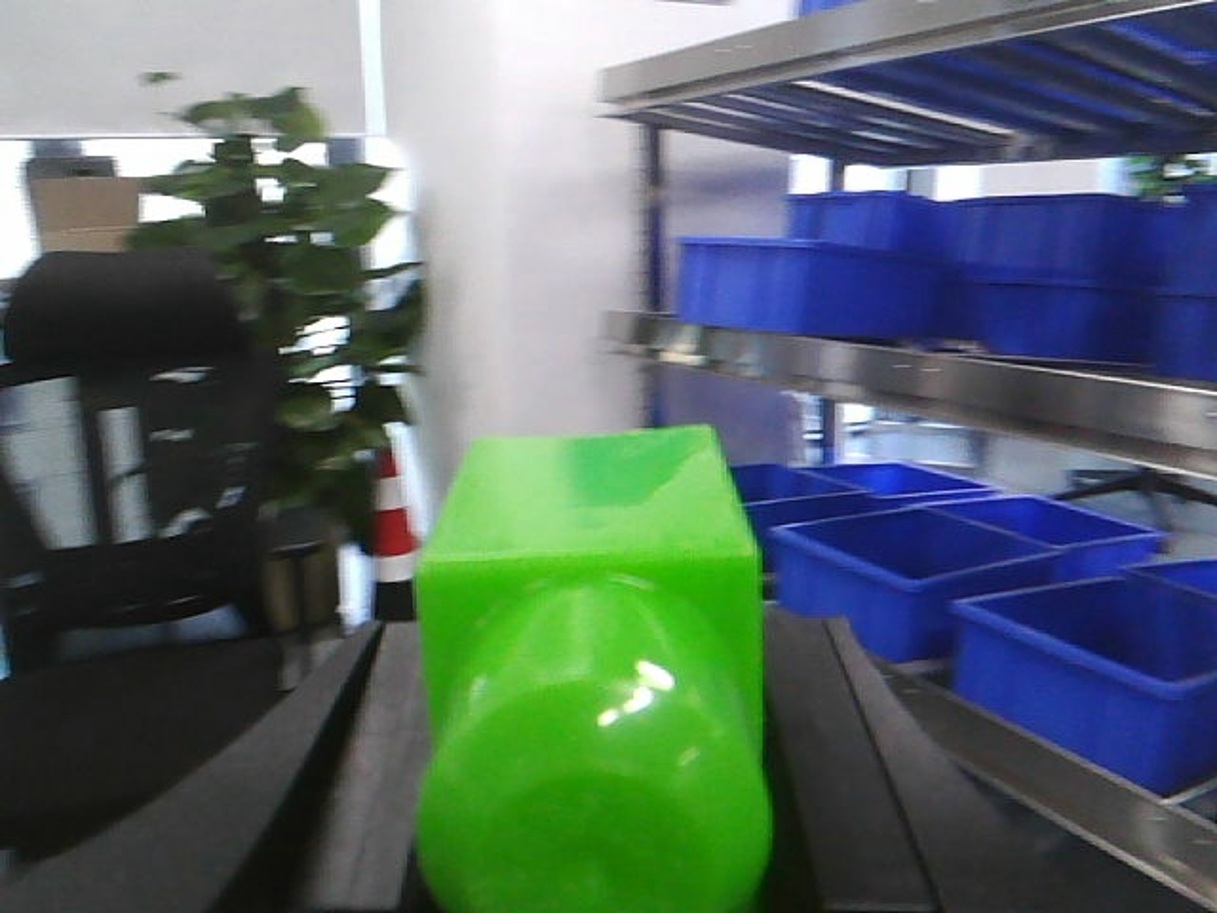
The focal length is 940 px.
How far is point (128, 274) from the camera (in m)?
1.707
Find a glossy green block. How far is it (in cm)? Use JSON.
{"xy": [588, 554], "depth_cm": 8.4}
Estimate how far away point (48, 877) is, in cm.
6.8
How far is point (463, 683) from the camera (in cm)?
8.1
